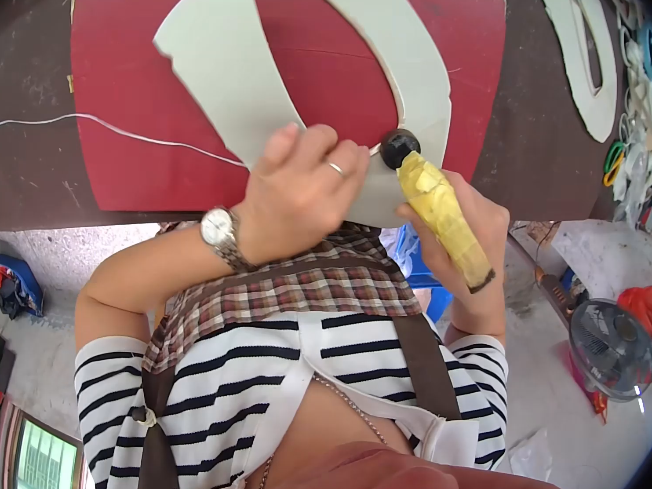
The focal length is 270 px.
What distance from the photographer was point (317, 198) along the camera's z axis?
0.177 metres

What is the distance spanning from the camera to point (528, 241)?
139.4 cm

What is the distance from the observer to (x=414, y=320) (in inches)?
8.44

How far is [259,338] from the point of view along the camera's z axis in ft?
0.571

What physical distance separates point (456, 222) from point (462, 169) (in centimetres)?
13.7

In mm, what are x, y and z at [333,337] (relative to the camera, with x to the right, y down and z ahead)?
(6, 71, 199)

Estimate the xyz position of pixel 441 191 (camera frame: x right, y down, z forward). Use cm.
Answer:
(7.3, -3.2, 15.7)

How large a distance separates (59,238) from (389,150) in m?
1.533

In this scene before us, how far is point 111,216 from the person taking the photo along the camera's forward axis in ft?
0.766

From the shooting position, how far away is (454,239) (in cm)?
14.9

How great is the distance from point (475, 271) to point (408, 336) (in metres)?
0.088

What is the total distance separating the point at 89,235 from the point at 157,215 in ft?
3.773

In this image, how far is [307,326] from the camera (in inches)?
7.79

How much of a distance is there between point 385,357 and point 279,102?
20.0 centimetres

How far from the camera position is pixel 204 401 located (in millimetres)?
144

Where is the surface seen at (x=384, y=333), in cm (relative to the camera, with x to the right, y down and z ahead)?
(4.7, 7.0, 20.2)

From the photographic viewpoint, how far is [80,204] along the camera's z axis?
0.695 ft

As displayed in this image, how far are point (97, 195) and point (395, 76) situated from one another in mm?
308
